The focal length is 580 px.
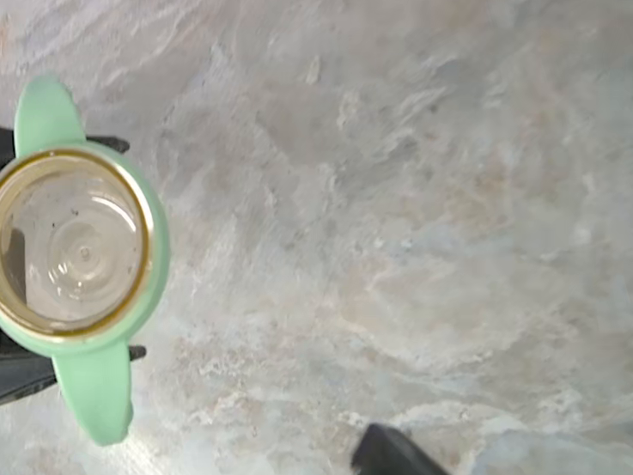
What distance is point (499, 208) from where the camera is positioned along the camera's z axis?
0.412m

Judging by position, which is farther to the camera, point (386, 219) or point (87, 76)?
point (87, 76)

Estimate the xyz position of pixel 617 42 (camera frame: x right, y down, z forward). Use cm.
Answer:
(16.5, -11.1, 41.3)

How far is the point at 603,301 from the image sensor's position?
398 millimetres

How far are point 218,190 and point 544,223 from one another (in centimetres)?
19.7

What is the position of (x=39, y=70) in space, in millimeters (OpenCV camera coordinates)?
(-251, -143, 488)

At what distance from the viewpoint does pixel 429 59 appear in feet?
1.412

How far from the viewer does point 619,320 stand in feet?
1.298

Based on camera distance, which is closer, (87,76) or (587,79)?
(587,79)

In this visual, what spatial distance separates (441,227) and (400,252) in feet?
0.091

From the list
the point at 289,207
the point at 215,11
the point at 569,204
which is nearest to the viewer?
the point at 569,204

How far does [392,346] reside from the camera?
41.1 centimetres

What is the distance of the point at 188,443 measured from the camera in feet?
1.387

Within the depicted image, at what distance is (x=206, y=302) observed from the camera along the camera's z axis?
1.419 ft

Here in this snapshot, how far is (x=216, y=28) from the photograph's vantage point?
460 millimetres

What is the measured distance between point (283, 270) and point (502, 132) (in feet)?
0.514

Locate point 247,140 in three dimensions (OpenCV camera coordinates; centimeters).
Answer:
(-5.0, -6.7, 44.4)

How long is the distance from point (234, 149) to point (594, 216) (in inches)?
8.35

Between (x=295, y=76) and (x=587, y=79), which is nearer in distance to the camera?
(x=587, y=79)

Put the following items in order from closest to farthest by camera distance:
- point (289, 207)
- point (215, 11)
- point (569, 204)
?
point (569, 204) → point (289, 207) → point (215, 11)

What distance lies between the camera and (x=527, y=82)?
0.418 meters

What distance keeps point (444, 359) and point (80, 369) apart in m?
0.278

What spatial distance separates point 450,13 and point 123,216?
35.0cm
